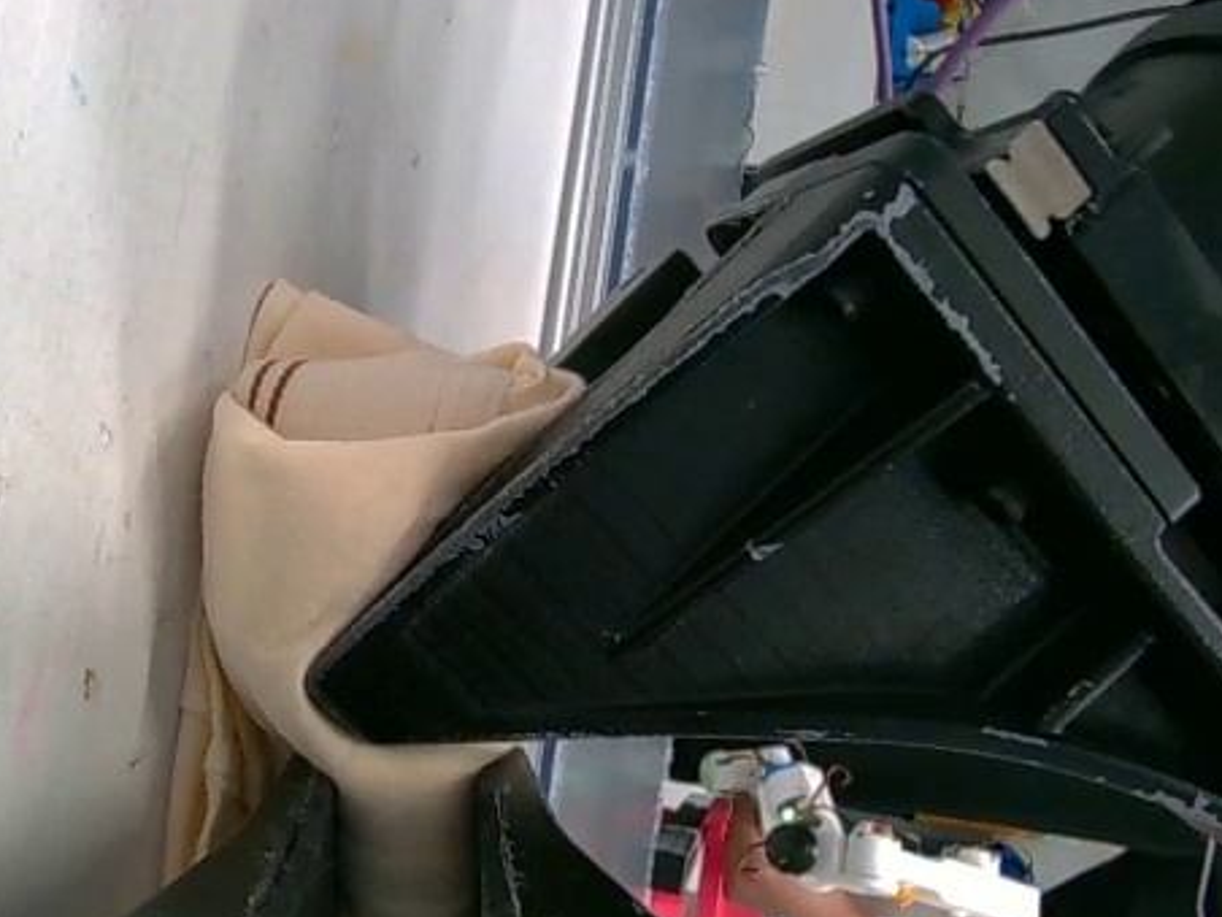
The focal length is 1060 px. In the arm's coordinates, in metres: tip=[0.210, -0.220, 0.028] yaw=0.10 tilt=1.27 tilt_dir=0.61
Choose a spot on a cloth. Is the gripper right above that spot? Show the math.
Cloth: at (355, 431)
Going straight down, the gripper lands at: (251, 733)
Offset right in the image ≈ -0.003 m
Offset up in the image ≈ 0.048 m
Image right, in the arm's axes = (cos(yaw), sin(yaw)) = (cos(0.10), sin(0.10)) = (0.995, 0.100)
Image up, in the arm's axes = (-sin(yaw), cos(yaw)) = (-0.100, 0.995)
Move = offset right * image right + offset up * image up = -0.003 * (0.995, 0.100) + 0.048 * (-0.100, 0.995) = (-0.008, 0.047) m
Target = tip + move = (0.210, -0.220) + (-0.008, 0.047) = (0.202, -0.173) m
Length of the move = sqrt((-0.008)^2 + 0.047^2) = 0.048 m
Lined up (within 0.02 m)? 0.048 >= 0.02, so no
